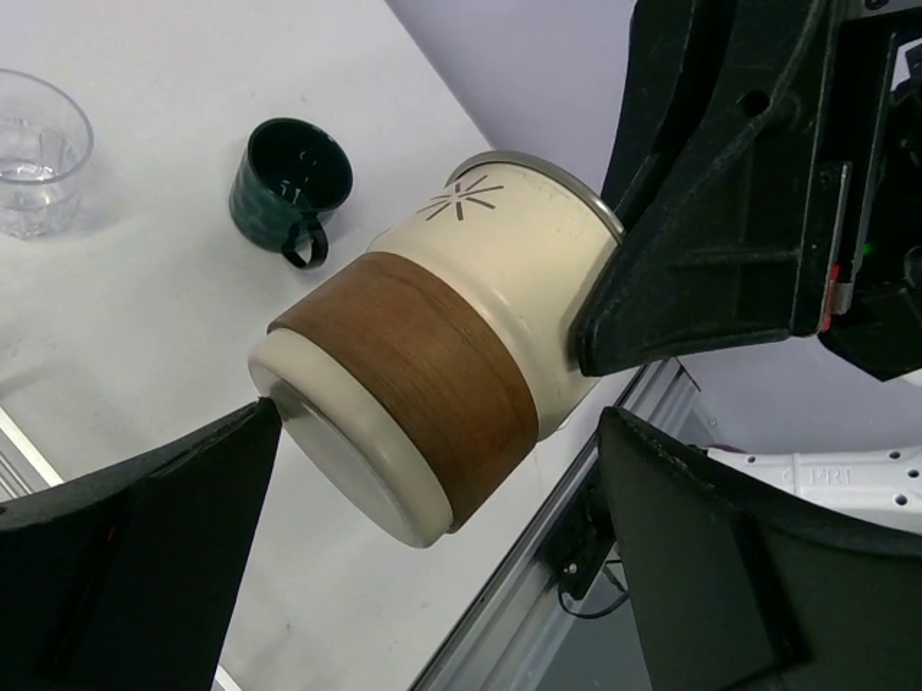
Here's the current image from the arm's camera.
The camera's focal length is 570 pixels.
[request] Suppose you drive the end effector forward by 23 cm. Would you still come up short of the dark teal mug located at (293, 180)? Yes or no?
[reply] Yes.
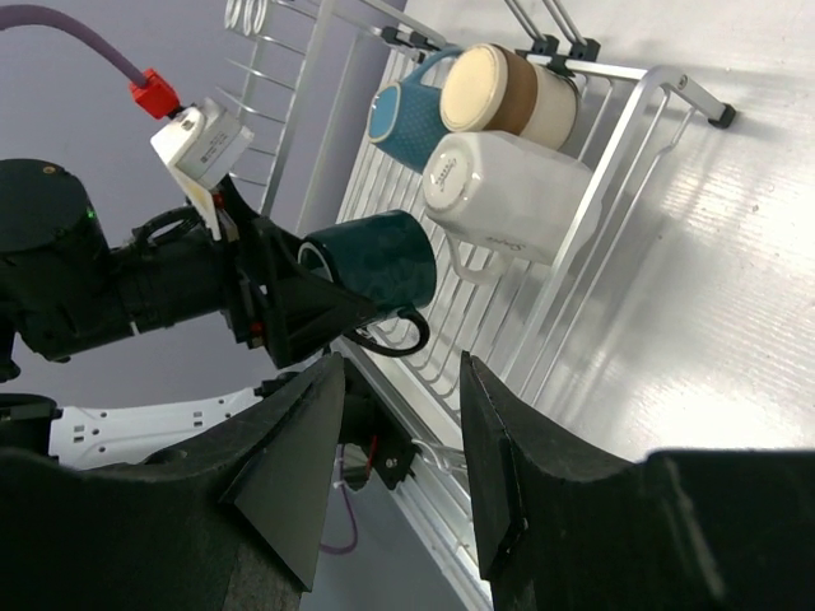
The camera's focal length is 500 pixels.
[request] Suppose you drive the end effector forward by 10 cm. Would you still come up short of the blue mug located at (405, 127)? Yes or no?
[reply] Yes.
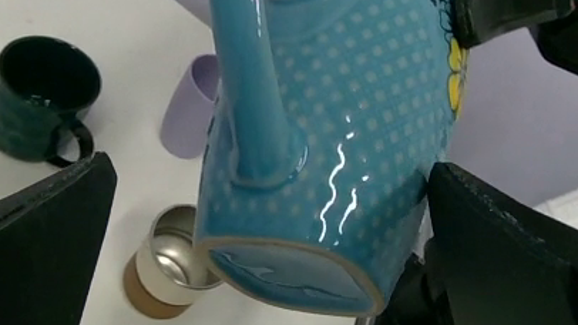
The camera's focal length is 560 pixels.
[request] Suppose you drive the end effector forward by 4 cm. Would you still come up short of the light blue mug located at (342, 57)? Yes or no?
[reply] No.
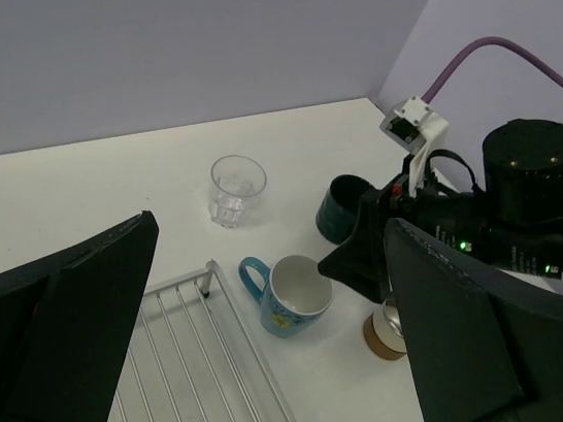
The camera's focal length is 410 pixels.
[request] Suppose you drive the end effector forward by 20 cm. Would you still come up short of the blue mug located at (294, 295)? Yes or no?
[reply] No.
